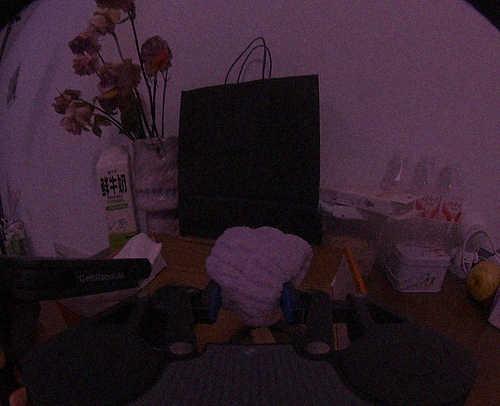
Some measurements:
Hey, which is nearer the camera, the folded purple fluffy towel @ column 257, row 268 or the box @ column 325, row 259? Should be the folded purple fluffy towel.
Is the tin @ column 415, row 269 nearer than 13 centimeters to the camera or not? No
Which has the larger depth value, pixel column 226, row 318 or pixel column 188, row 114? Farther: pixel column 188, row 114
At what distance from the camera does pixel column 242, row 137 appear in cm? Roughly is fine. The depth is 36 centimeters.
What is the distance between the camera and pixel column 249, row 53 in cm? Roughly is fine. It's 40 centimeters away.
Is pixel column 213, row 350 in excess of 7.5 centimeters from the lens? No
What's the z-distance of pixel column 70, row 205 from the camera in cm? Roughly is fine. 76 centimeters or so.
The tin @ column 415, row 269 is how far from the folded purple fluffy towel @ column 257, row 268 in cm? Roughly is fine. Estimated: 32 centimeters.
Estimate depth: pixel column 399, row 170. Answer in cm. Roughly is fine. Approximately 37 centimeters.
